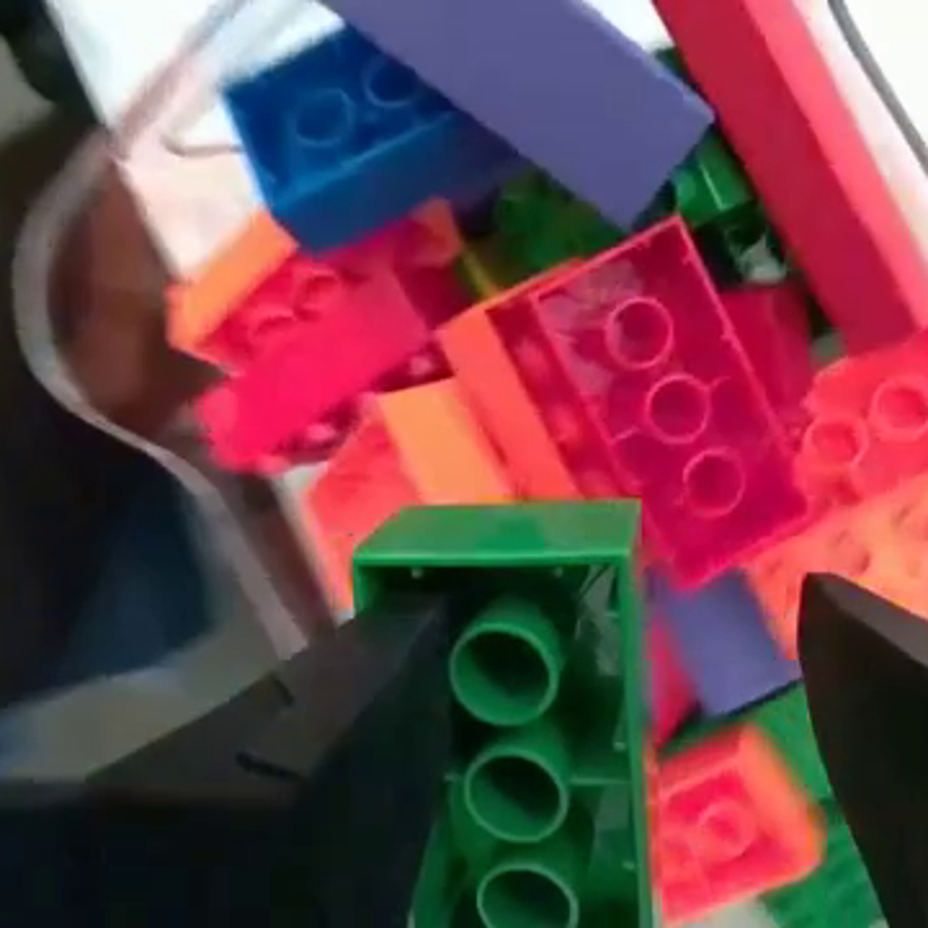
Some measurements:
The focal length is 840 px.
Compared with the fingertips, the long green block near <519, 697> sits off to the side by 1.5 cm to the left.
